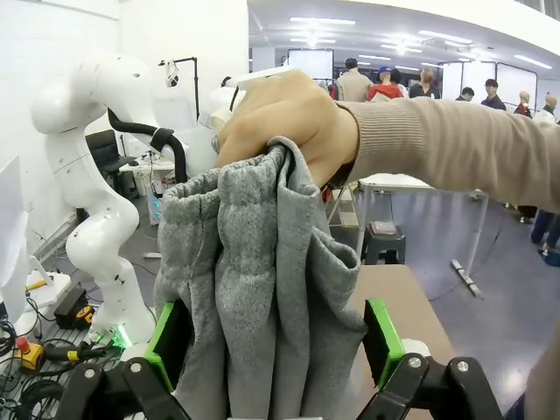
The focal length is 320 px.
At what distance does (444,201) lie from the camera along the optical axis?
151.66 inches

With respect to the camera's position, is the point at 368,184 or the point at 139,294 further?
the point at 368,184

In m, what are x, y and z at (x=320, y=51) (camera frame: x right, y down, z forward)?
(0.777, -3.274, 5.474)

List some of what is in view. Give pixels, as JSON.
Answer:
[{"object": "cloth", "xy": [262, 280]}]

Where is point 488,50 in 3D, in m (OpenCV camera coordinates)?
(3.811, -3.131, 4.290)

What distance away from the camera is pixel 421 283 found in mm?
2252

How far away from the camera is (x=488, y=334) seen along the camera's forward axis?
1.669 metres

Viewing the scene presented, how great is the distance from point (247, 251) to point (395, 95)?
13.501ft

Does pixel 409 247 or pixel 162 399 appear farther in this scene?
pixel 409 247

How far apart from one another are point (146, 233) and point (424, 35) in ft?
17.786

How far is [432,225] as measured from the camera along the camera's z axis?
3189 mm

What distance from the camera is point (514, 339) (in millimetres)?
1580

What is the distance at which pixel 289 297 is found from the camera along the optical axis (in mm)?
110

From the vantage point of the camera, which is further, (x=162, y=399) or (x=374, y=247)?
(x=374, y=247)

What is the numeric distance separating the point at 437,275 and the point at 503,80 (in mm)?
3949

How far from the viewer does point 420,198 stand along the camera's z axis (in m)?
3.968

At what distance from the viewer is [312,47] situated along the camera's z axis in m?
5.818

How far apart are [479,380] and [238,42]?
4234mm
